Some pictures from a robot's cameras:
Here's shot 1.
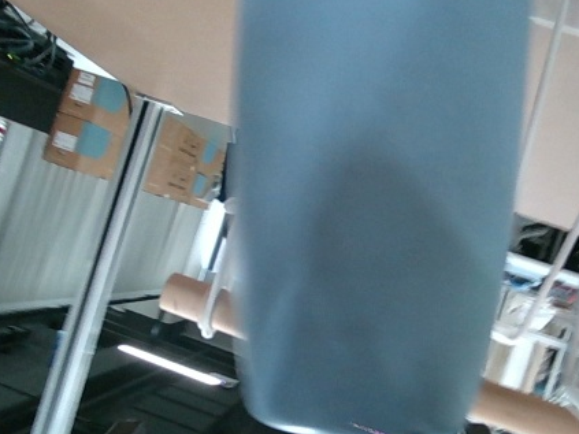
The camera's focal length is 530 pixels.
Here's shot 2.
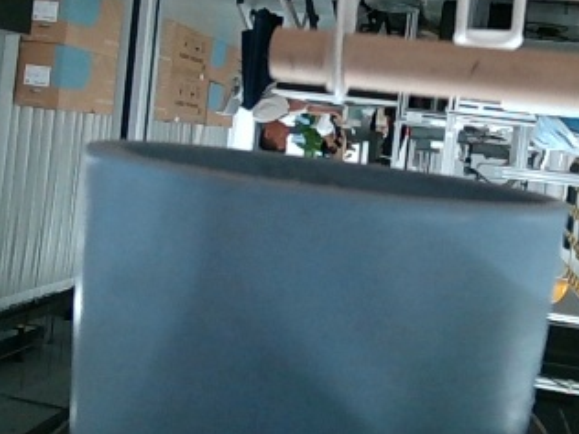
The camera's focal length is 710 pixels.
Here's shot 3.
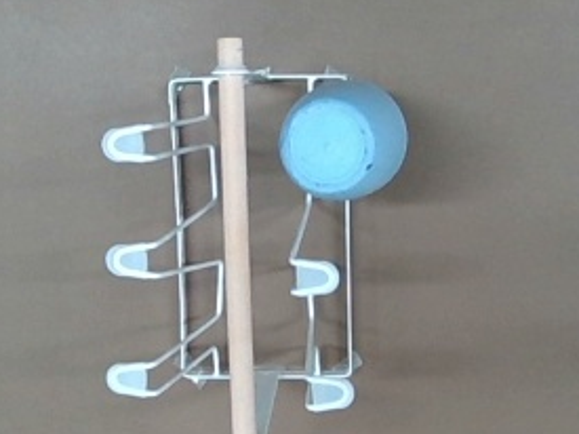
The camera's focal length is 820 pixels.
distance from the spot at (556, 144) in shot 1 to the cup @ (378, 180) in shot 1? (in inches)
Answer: 15.1 inches
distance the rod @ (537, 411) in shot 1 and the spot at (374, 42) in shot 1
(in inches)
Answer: 4.9 inches
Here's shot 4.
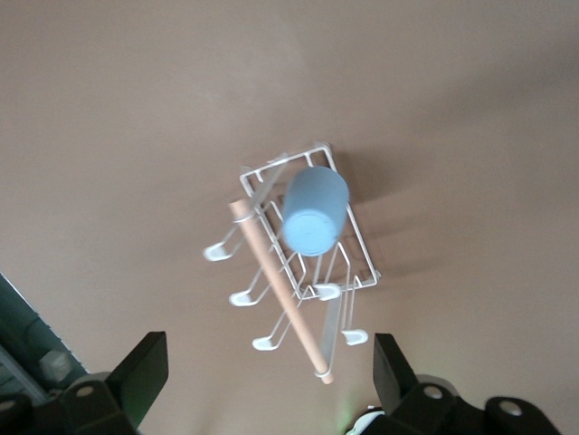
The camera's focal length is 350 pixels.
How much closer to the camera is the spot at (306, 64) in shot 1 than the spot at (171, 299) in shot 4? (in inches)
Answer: 21.8 inches
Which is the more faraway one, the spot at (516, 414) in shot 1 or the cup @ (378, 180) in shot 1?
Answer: the spot at (516, 414) in shot 1
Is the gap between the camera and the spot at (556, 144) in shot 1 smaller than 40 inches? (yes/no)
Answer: yes
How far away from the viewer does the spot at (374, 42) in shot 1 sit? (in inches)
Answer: 4.2 inches
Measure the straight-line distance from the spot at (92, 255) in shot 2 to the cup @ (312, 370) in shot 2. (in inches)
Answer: 1.5 inches
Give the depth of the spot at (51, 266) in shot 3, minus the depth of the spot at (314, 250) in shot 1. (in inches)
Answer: 20.7 inches
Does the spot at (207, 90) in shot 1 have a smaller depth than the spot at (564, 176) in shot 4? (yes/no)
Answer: no
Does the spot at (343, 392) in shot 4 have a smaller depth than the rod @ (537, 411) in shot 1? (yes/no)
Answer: no
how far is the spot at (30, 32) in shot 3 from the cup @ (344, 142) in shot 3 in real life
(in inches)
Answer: 11.7 inches
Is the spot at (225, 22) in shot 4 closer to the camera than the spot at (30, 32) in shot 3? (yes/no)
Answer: yes
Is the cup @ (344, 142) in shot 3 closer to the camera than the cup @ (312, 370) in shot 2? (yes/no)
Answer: no
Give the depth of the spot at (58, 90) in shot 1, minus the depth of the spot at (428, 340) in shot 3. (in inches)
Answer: 8.5 inches
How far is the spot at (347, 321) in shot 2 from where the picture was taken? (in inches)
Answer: 4.0 inches
